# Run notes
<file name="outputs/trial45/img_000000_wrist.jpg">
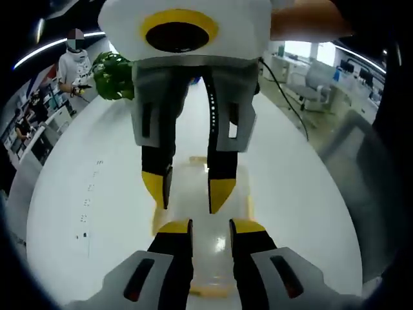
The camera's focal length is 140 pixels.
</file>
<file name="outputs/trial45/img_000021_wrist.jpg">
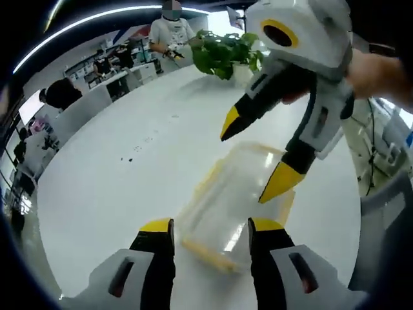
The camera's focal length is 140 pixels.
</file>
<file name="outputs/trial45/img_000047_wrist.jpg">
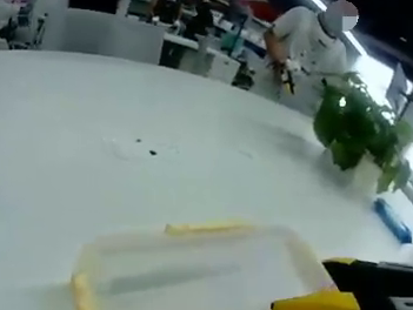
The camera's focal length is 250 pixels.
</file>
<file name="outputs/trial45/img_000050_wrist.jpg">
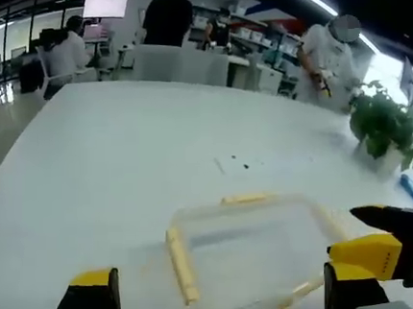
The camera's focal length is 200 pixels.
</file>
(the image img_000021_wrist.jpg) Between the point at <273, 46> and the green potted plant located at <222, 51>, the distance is 19 in.
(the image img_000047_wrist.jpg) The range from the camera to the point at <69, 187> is 9 in.
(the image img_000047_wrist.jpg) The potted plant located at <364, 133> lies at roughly 22 in from the camera.
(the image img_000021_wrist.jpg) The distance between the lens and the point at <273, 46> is 3 in.
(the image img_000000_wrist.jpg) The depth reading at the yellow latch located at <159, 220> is 8 in.
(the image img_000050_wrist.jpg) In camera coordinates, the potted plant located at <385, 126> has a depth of 18 in.
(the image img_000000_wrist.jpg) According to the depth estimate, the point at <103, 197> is 9 in from the camera.
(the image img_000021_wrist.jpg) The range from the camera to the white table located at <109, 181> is 10 in.
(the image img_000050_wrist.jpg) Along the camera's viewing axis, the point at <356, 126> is 23 in out.
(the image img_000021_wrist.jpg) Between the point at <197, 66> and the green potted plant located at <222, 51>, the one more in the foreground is the green potted plant located at <222, 51>.
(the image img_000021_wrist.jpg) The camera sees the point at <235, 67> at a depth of 20 in.
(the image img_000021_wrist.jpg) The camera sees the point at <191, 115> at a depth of 17 in.
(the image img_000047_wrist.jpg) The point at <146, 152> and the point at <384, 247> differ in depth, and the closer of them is the point at <146, 152>.
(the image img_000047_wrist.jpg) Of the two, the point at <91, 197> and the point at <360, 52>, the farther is the point at <360, 52>.
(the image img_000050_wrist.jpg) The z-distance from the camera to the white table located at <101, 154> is 13 in.
